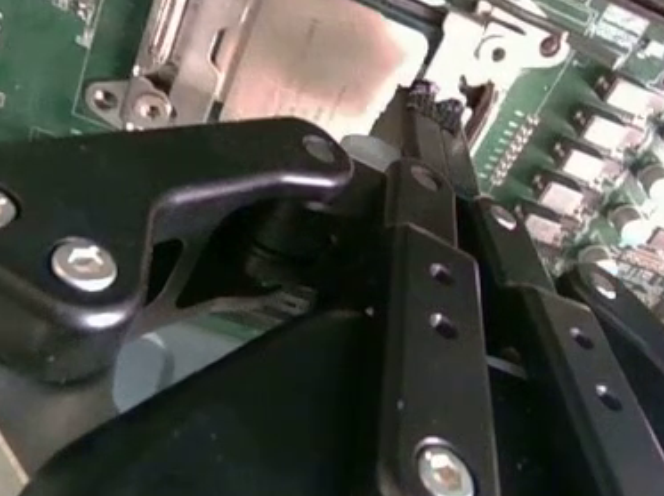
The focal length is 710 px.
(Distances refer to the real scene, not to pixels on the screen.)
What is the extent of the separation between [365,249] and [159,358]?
0.117 metres

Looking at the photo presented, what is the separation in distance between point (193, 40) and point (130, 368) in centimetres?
9.4

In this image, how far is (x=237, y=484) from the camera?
64 mm

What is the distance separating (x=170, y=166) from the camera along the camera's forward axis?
9.2cm

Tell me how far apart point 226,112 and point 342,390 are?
0.104m

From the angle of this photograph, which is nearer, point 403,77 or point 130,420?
point 130,420

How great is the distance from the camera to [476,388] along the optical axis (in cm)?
7.7

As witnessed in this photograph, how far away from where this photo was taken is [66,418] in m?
0.070

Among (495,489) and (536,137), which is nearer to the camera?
(495,489)

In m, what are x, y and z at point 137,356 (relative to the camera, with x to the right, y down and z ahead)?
(-0.055, 0.030, 0.205)

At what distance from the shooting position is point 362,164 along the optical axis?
4.80 inches

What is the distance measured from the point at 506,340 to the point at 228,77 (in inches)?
3.77

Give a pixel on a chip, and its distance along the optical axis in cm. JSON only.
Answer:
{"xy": [328, 50], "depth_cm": 15.6}

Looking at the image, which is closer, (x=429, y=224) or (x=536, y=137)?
(x=429, y=224)

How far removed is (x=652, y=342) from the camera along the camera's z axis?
108mm

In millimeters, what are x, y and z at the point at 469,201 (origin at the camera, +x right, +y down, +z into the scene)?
(25, -9, 129)

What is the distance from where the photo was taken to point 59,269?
0.071 m

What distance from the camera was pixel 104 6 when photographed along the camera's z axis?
16.1 cm
